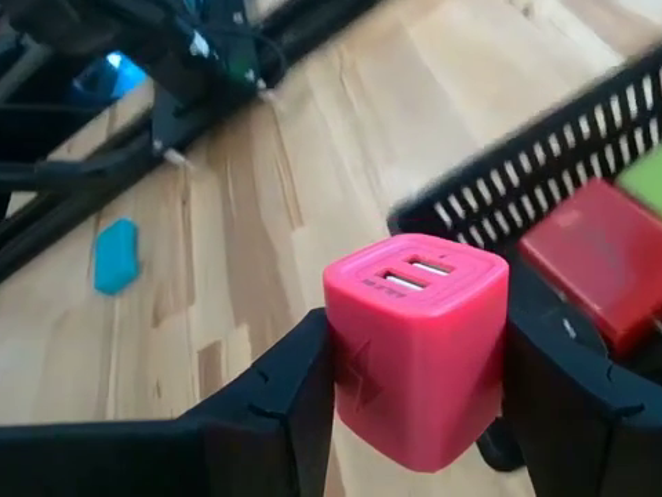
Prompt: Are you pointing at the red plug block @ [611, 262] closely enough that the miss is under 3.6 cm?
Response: No.

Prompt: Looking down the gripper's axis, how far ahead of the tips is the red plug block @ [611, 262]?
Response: 2.4 in.

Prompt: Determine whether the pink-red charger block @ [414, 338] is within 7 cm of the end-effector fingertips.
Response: Yes.

